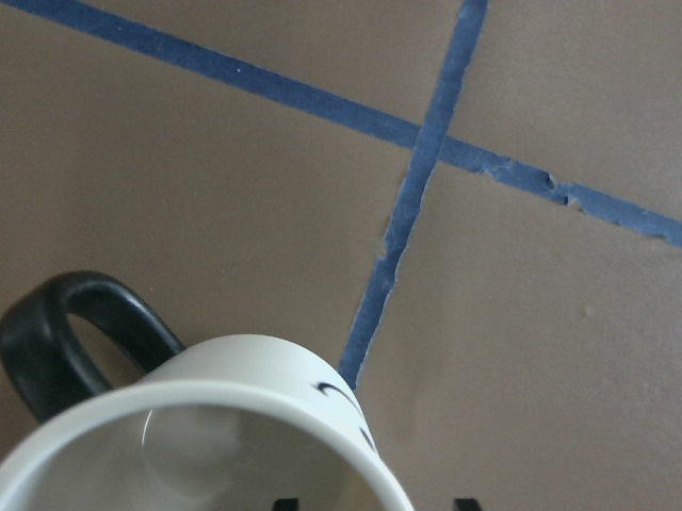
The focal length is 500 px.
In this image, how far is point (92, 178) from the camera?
0.580 feet

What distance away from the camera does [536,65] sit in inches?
7.40

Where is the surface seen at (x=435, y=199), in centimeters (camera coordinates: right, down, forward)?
(3.5, -2.2, 18.6)

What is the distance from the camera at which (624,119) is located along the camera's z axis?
0.191 metres

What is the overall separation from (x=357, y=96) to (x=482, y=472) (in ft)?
0.492

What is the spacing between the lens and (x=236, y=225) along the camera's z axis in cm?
18.1

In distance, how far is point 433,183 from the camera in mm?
186

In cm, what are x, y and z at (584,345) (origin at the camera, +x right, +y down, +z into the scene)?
(9.4, 3.4, 19.2)

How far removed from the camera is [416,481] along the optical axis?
18.8cm

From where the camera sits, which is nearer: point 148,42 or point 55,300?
point 55,300

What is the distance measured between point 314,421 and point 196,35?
0.140 m

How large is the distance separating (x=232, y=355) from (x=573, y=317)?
12.9 cm

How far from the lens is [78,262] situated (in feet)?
0.581

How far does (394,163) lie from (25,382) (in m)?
0.133

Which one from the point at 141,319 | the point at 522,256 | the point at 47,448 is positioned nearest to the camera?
the point at 47,448

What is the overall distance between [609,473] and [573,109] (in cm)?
14.3

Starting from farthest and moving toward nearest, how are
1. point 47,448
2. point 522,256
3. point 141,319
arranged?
point 522,256 → point 141,319 → point 47,448

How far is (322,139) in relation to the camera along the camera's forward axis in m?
0.183

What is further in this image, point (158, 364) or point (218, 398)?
point (158, 364)

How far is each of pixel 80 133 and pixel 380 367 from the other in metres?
0.138

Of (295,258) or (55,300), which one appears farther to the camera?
(295,258)

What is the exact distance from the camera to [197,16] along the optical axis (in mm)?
178

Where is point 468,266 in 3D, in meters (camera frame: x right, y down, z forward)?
(0.048, 0.003, 0.188)
